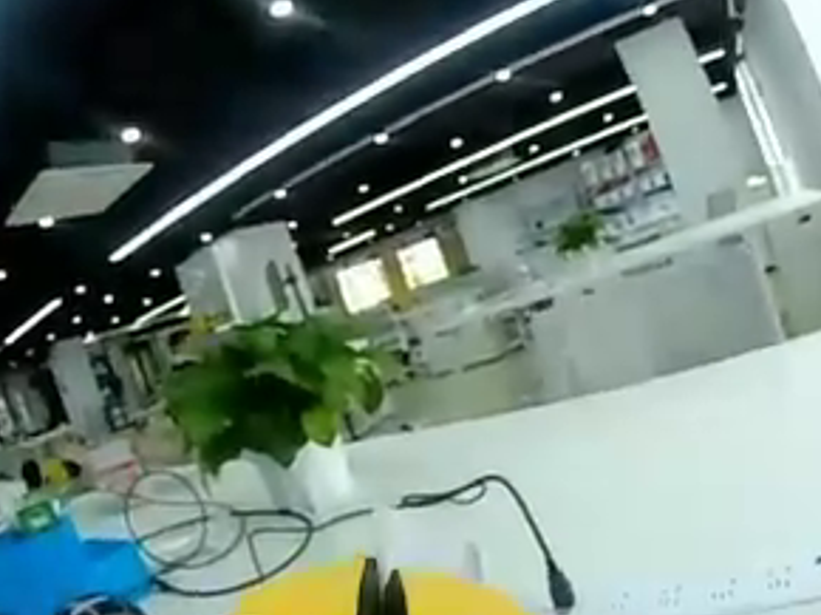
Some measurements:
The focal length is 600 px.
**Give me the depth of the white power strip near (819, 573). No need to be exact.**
301 mm

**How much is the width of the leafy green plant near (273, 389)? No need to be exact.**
186 mm

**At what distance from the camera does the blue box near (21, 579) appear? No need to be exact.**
530 mm

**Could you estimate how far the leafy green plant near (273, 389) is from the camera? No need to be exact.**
819 mm

